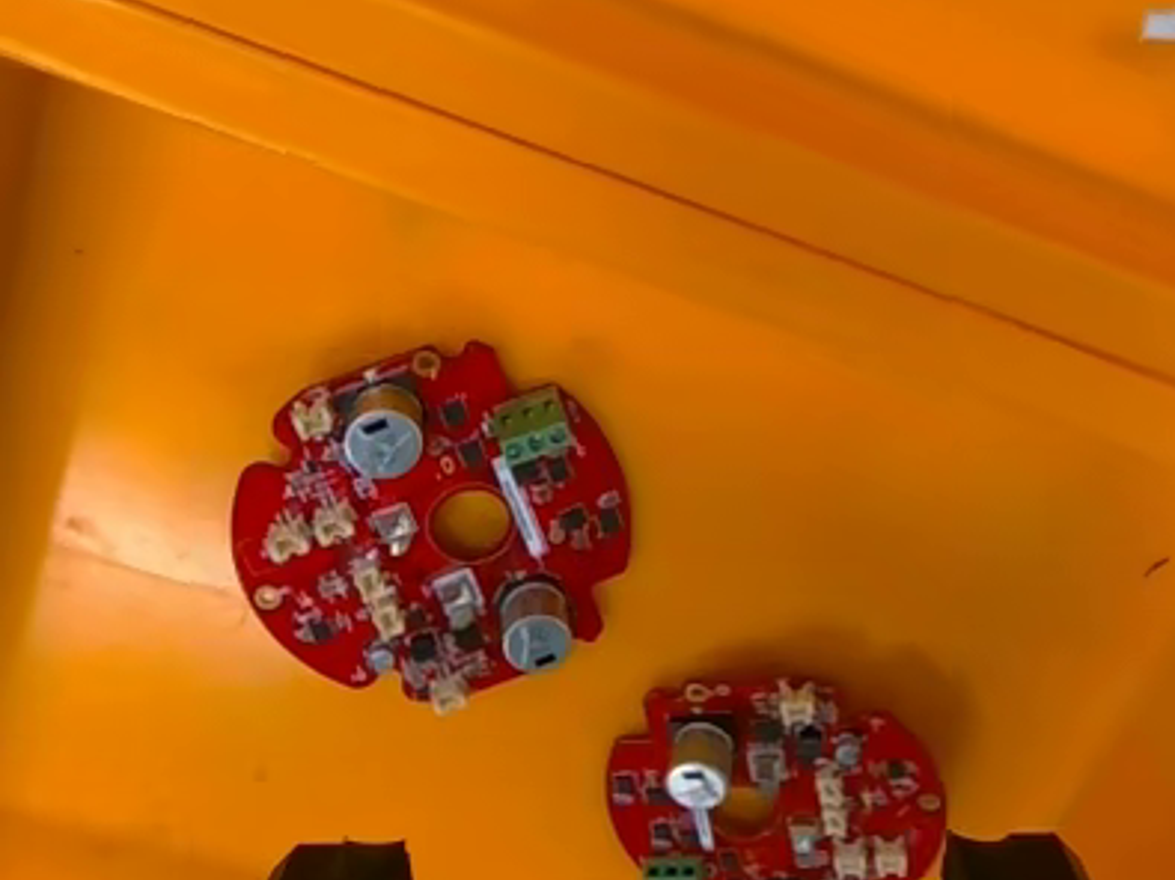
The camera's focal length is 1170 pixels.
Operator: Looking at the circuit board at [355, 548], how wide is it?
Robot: 91 mm wide.
